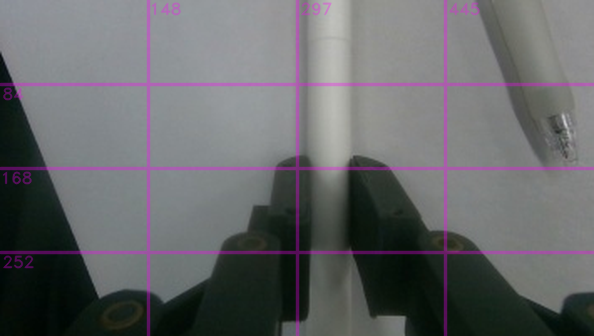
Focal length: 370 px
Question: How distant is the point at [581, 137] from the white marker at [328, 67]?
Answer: Around 8.4 cm

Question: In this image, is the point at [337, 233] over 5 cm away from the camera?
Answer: Yes

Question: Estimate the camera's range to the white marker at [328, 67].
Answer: Around 10.7 cm

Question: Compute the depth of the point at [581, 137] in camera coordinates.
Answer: Around 11.4 cm

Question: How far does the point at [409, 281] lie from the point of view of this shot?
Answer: Around 7.1 cm

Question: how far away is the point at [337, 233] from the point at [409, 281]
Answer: Around 2.3 cm

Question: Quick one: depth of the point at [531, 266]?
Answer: Around 11.3 cm

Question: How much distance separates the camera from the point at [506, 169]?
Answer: Around 11.3 cm

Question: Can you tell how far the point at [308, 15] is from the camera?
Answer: Around 11.0 cm

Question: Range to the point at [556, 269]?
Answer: Around 11.4 cm

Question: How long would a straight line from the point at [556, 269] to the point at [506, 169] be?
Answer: Around 3.5 cm

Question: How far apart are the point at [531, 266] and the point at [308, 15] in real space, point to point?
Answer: Around 10.4 cm

